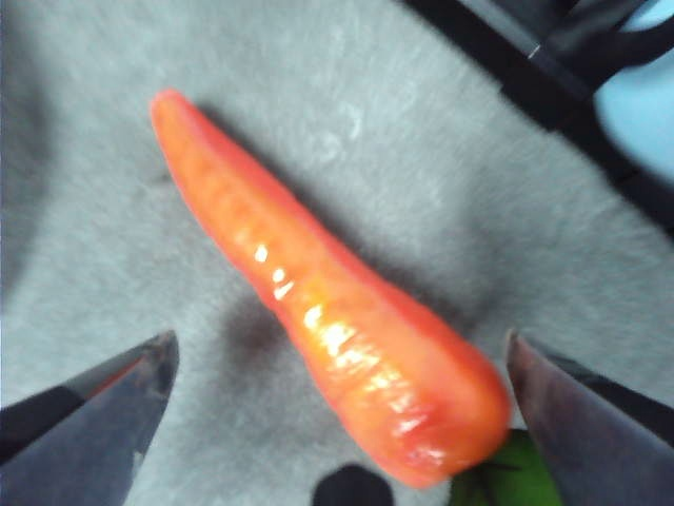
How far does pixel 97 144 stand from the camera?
0.158 metres

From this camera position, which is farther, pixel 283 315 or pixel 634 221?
pixel 634 221

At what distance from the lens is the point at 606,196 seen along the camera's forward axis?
6.72 inches

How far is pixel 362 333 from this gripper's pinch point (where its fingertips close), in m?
0.013

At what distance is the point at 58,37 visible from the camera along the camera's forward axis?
0.533ft

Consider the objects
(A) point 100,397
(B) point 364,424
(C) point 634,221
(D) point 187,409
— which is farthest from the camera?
(C) point 634,221

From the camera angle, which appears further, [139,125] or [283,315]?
[139,125]

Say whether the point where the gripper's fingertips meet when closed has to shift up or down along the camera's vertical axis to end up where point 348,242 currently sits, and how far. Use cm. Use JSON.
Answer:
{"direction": "up", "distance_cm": 2.9}

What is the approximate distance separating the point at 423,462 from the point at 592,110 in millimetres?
121

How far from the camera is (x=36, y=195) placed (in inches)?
6.04

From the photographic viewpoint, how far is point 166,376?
12.1 centimetres

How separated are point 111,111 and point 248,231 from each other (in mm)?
71

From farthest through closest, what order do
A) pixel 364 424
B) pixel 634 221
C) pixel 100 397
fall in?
1. pixel 634 221
2. pixel 364 424
3. pixel 100 397

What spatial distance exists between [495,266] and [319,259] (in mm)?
67

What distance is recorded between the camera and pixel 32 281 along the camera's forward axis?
149mm

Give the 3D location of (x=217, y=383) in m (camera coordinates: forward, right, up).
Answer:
(0.149, -0.040, -0.041)

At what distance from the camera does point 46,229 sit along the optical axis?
0.499ft

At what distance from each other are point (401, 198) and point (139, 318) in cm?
9.4

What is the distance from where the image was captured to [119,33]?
0.540ft

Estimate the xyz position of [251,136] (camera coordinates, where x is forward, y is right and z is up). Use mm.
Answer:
(163, -32, 39)

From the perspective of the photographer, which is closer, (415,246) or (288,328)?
(288,328)

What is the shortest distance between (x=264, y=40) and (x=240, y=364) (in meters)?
0.112

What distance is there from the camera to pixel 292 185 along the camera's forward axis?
0.529 ft

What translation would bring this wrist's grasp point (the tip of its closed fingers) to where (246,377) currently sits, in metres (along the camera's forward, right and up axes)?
(0.017, -0.031, -0.014)

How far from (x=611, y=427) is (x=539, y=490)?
0.048m

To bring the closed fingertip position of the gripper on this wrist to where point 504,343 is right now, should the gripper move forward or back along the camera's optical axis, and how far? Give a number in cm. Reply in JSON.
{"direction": "forward", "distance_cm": 2.5}

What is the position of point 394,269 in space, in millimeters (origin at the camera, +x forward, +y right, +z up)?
(159, 16, -6)
